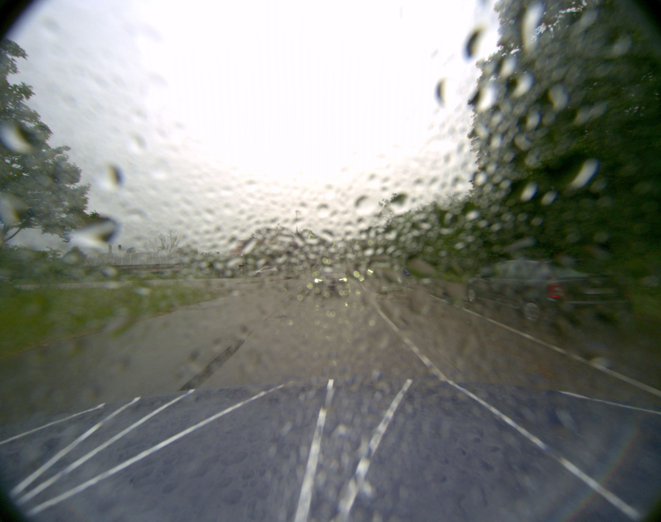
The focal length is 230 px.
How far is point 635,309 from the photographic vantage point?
11.9 feet

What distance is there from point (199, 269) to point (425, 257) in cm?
2956

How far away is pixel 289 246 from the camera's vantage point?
41918mm

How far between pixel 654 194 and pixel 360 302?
1418 cm

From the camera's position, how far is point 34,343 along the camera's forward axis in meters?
4.52

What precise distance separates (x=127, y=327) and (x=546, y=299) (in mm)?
9695

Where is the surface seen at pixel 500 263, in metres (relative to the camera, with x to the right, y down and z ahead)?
(9.89, 0.00, 13.60)

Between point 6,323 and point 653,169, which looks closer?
point 6,323

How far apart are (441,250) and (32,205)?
24599 mm

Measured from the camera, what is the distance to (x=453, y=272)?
1747 centimetres

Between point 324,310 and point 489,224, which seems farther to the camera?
point 489,224

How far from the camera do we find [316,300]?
1017 cm

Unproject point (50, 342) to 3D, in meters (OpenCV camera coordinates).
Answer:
(-5.70, 1.60, 4.70)

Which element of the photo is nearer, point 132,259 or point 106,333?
point 106,333

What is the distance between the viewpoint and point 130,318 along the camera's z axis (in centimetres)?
651

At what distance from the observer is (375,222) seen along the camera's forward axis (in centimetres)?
4600

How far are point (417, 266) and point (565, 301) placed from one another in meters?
21.7

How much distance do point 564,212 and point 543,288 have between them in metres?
8.74

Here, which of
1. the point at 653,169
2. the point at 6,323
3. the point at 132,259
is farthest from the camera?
the point at 132,259

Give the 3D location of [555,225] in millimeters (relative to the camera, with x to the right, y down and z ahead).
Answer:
(10518, -1767, 10900)

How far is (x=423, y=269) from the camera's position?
927 inches

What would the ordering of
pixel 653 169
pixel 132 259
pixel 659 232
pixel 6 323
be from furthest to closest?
pixel 132 259 → pixel 653 169 → pixel 659 232 → pixel 6 323

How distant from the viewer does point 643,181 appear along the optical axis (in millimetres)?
9887
